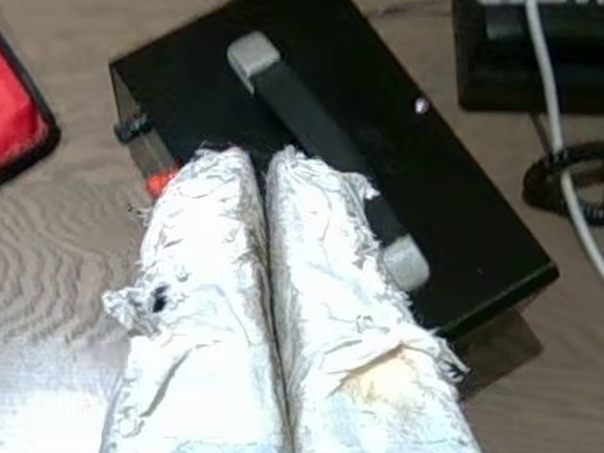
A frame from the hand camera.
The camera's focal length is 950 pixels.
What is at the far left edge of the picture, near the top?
It is a red object with a black border, only partly in view.

Less than 28 cm from the camera: is that where the case seen at 469,193 is? (Y/N)
N

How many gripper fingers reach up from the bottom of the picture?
Two fingers

Can you tell how far the surface at 58,359 is from the camera? (in cm) Digits only.
67.6

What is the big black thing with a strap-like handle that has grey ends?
A black box with a carrying handle

Let me know whether the surface at 491,162 is farther from the camera than 170 cm. (Y/N)
N

